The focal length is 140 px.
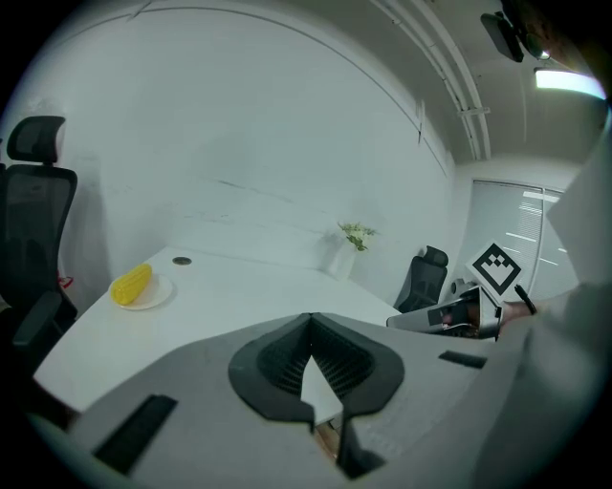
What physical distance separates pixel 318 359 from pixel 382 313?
0.502 metres

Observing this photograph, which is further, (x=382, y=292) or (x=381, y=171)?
(x=382, y=292)

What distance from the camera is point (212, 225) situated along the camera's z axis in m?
0.547

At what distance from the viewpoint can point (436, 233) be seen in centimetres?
148.4

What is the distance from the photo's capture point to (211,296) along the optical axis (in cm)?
32.0

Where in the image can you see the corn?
[131, 284]

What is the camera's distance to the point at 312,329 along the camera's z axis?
97mm

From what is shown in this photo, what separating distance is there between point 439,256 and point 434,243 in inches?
11.64

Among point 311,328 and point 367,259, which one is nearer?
point 311,328

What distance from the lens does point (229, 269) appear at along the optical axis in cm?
49.6

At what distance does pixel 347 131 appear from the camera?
0.686 meters

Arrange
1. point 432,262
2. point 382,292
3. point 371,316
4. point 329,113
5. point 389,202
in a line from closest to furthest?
1. point 371,316
2. point 329,113
3. point 389,202
4. point 382,292
5. point 432,262

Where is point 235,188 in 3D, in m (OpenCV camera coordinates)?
(-0.304, -0.237, 0.551)

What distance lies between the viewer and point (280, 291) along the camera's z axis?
0.463 metres

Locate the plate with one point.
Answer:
(154,296)

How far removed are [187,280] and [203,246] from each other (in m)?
0.253

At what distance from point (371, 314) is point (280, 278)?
0.367 metres

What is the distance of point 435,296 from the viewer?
1327mm

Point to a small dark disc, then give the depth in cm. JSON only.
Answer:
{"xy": [182, 260], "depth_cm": 42.6}

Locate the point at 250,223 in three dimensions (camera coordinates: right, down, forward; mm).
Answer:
(-256, -92, 612)
